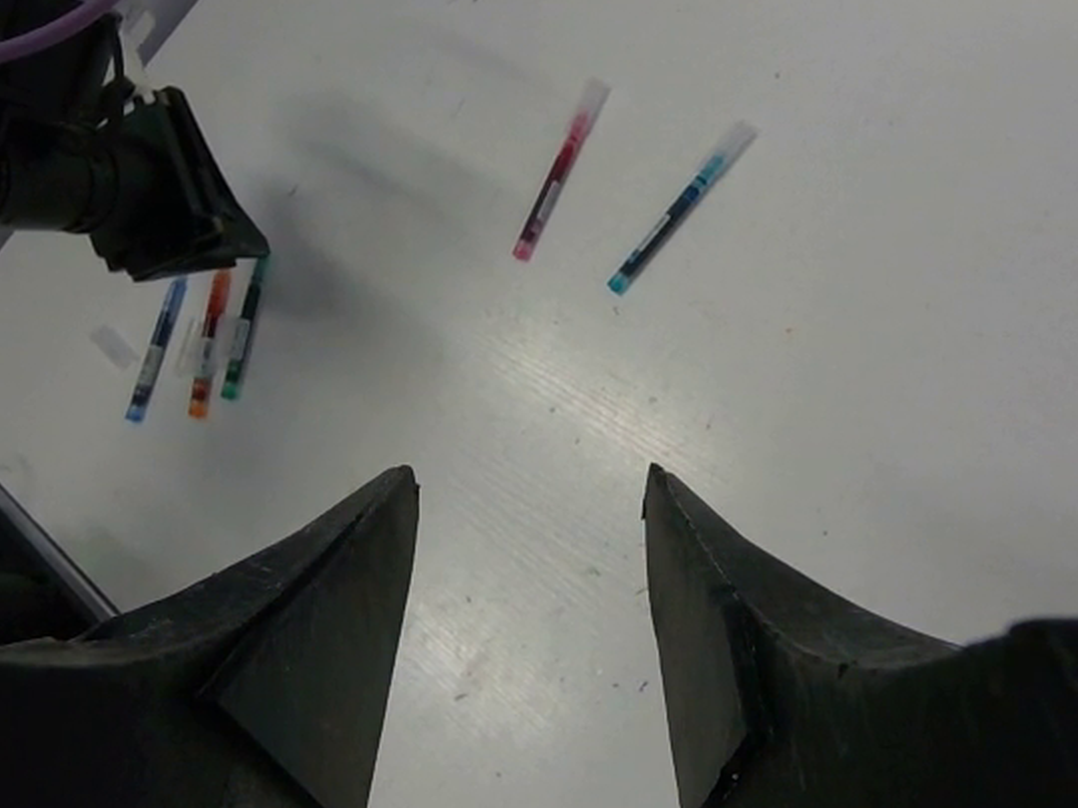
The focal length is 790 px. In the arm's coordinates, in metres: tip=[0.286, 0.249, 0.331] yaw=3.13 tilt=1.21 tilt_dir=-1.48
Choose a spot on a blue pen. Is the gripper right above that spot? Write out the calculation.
Blue pen: pixel (741, 136)
Where the gripper would land: (698, 594)
Offset right in the image ≈ 0.045 m
Offset up in the image ≈ 0.293 m
Image right, in the arm's axes = (cos(yaw), sin(yaw)) = (cos(3.13), sin(3.13)) = (-1.000, 0.012)
Image up, in the arm's axes = (-sin(yaw), cos(yaw)) = (-0.012, -1.000)
Move = offset right * image right + offset up * image up = 0.045 * (-1.000, 0.012) + 0.293 * (-0.012, -1.000) = (-0.049, -0.292) m
New position = tip + move = (0.286, 0.249) + (-0.049, -0.292) = (0.237, -0.043) m
Distance to move = sqrt((-0.049)^2 + (-0.292)^2) = 0.296 m
Lined up (within 0.02 m)? 0.296 >= 0.02, so no
